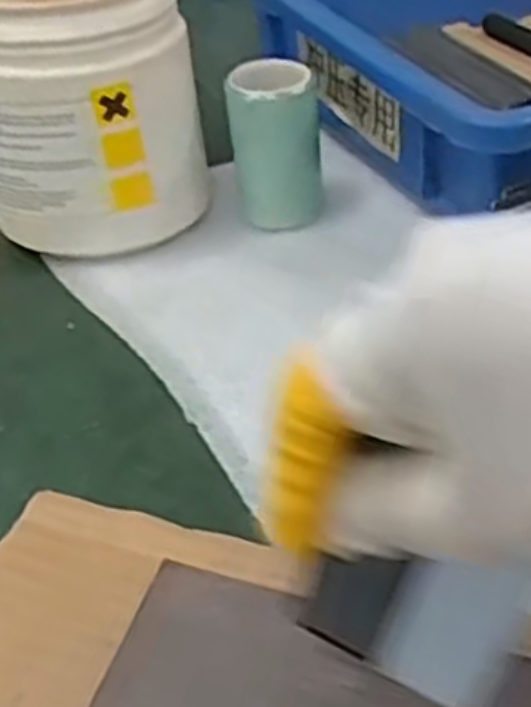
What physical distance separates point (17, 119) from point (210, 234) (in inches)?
3.70

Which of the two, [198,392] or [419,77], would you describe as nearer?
[198,392]

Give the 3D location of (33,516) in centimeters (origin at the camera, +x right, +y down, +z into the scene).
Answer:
(-7.4, 5.3, 31.4)

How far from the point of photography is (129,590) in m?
0.288

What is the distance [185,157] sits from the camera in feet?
1.436

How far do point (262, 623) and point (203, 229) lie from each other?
0.734 ft

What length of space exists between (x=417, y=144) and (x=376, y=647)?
23.6 cm

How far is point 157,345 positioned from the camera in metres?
0.366

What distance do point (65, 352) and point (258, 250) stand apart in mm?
97

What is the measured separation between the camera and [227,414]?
1.098 feet

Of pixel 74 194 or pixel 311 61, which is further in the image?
pixel 311 61

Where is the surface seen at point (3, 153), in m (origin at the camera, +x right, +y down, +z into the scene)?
(-0.103, -0.078, 0.413)

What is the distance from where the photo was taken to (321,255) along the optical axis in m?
0.419

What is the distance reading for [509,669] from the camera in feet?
0.825

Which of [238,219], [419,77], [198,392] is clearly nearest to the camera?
[198,392]

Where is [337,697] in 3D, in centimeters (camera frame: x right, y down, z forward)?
(1.9, 9.3, 25.1)

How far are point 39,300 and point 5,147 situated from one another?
0.201 ft

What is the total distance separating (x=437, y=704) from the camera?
0.807 ft

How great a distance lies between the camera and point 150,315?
1.269 ft

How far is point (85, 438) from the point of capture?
0.354 metres

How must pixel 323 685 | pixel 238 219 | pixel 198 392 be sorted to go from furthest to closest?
pixel 238 219 → pixel 198 392 → pixel 323 685

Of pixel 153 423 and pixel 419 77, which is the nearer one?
pixel 153 423
